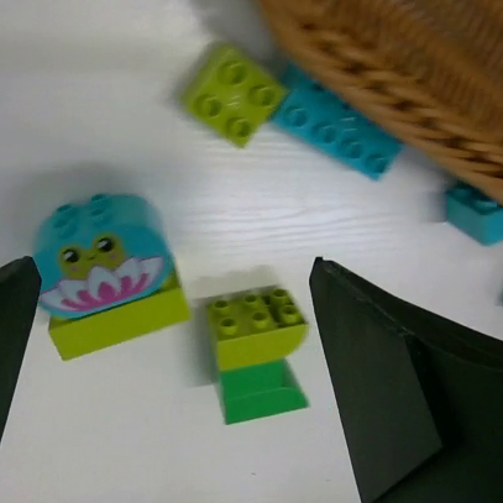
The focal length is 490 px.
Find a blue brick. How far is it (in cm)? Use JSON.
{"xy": [477, 214], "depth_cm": 23.7}
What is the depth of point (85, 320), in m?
0.215
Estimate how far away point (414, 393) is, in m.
0.081
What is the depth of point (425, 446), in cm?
7.8
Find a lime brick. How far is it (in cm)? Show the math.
Location: (232, 95)
Edges: (200, 72), (267, 119)
Size in pixels = √((267 − 200)² + (119 − 72)²) = 82 px
Physical size ≈ 3.4 cm
Depth = focal length × physical size / size in pixels = 490 × 3.4 / 82 = 20.3 cm
